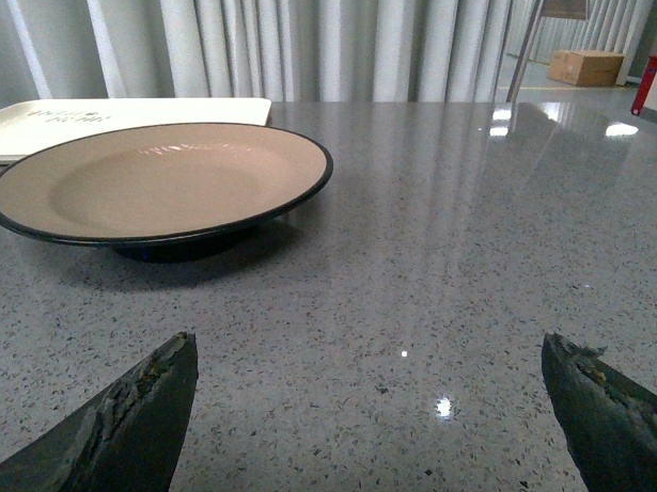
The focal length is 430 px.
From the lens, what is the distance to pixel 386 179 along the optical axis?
41.2 centimetres

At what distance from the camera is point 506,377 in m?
0.193

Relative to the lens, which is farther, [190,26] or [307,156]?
[190,26]

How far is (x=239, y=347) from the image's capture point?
0.208m

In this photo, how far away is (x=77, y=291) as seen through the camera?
0.248 meters

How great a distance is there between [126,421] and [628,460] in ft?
0.287

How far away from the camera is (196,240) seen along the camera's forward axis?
0.227 meters

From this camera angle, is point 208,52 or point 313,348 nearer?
point 313,348

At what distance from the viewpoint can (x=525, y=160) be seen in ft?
1.525

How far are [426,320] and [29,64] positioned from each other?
0.779 meters

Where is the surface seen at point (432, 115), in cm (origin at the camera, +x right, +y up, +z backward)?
(15.9, 20.0, -65.4)

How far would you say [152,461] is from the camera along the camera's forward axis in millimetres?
80

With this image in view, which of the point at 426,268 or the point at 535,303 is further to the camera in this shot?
the point at 426,268

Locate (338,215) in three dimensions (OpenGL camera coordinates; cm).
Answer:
(0.8, 2.5, -34.2)

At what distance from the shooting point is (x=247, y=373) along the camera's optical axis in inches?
7.62

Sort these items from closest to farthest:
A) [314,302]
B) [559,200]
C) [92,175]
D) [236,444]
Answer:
[236,444]
[314,302]
[92,175]
[559,200]

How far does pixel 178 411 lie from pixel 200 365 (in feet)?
0.372

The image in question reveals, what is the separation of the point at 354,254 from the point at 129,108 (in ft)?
1.732

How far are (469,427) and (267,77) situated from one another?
64.8 centimetres

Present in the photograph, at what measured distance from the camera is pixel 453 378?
192mm

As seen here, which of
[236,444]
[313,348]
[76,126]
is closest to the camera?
[236,444]

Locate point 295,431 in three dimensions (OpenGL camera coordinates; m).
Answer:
(-0.013, -0.074, -0.167)

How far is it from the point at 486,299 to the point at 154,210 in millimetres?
235
